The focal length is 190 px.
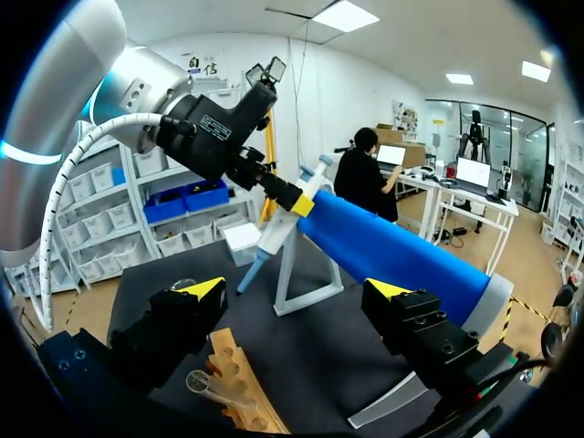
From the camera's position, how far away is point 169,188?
1.886 metres

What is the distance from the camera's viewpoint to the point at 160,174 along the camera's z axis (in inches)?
53.94

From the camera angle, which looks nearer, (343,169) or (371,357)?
(371,357)

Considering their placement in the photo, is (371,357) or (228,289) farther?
(228,289)

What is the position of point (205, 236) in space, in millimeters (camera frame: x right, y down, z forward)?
(-904, 235, 1774)

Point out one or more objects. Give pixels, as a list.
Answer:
- rack [239, 388]

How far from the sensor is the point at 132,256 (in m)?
1.352

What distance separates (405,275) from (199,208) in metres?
1.751

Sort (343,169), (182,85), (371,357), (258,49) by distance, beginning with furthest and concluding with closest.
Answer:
(258,49) > (343,169) > (371,357) > (182,85)

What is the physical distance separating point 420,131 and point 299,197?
5608 millimetres

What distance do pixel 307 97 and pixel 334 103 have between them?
0.515m

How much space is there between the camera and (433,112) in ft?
12.802

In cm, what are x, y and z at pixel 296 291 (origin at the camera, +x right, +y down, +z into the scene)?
(0.0, 18.7, 43.4)

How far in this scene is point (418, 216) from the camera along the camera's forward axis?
240.1 cm

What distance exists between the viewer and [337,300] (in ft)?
1.295

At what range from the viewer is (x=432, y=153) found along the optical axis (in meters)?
4.169

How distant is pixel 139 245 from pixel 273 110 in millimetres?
2224

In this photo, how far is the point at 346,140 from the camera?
116.09 inches
